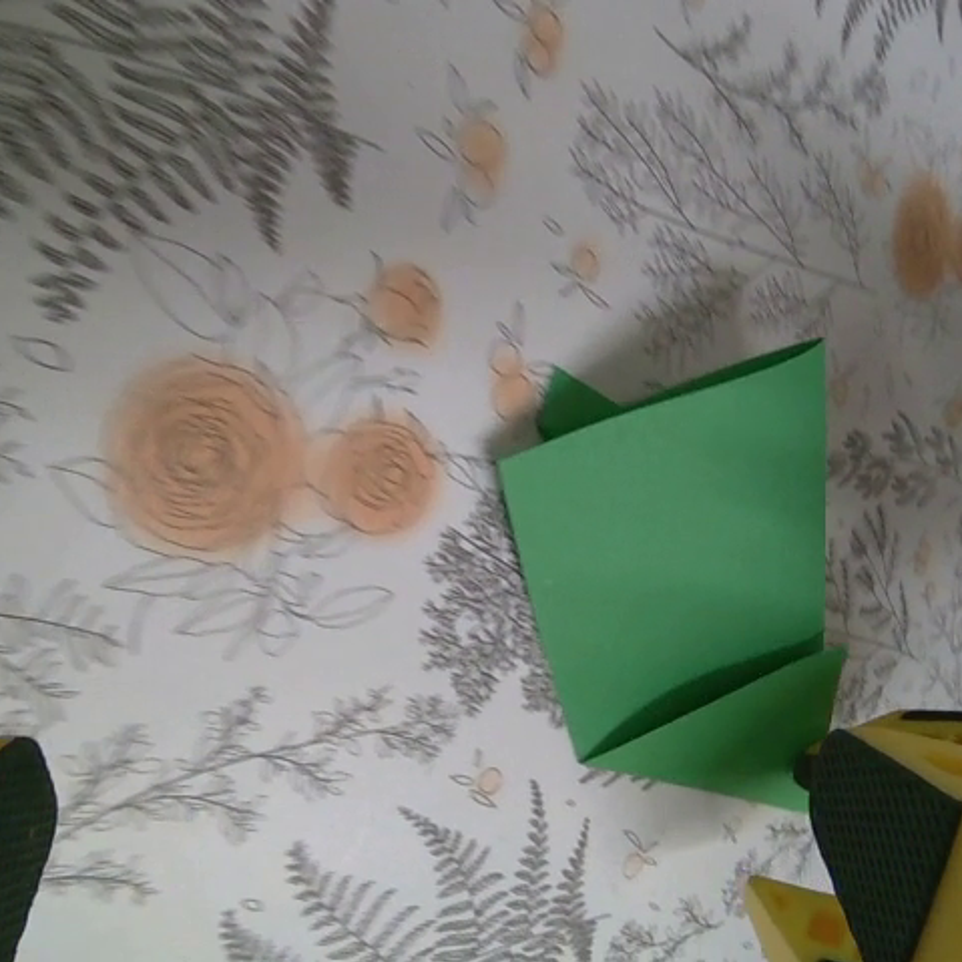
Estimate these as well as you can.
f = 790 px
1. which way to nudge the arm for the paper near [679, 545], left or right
right
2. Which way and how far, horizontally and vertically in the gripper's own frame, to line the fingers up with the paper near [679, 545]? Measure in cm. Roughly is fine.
7 to the right; 4 down
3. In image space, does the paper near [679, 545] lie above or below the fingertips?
above
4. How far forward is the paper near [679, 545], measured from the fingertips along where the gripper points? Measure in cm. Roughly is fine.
13
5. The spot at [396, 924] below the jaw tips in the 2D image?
yes
